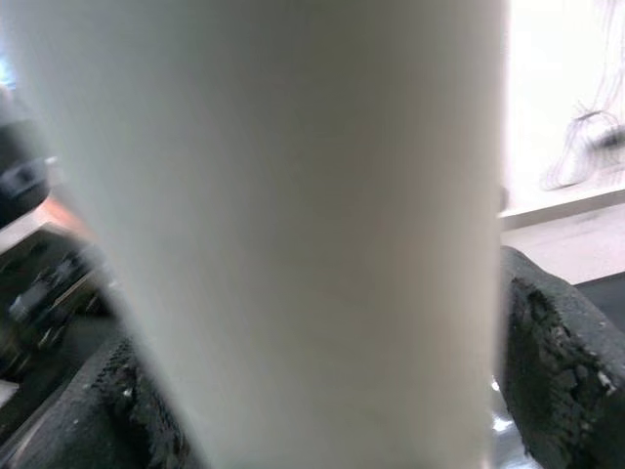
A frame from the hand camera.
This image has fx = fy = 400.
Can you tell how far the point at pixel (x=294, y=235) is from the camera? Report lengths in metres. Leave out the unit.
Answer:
0.049
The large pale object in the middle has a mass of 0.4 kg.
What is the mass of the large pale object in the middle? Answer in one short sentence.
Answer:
Its mass is 0.4 kg.
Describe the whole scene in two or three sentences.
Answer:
A large, blurry, pale grey-beige object fills the middle of the view and hides most of what is behind it. Dark, rough-textured pads show at the lower left and lower right. There is a bright white area with thin, tangled wire-like lines at the upper right, and dark, blurry clutter on the left.
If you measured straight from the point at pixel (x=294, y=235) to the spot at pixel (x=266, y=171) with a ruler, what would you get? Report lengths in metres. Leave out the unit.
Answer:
0.009
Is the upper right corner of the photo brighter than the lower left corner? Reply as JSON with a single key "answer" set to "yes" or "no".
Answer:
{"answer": "yes"}
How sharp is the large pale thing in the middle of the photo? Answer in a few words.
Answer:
Very blurry, out of focus
